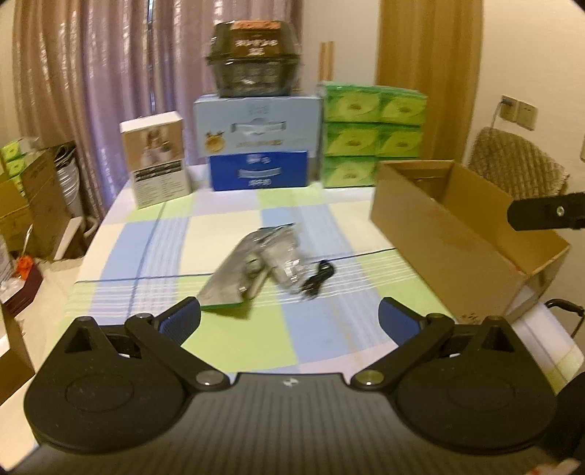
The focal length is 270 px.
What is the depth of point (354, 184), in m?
0.657
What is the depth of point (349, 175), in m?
0.640
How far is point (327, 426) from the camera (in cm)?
4.5
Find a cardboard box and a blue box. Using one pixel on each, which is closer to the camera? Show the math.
Cardboard box: pixel (441, 215), depth: about 33.7 cm
Blue box: pixel (271, 168), depth: about 61.3 cm
Depths: 33.7 < 61.3
Answer: cardboard box
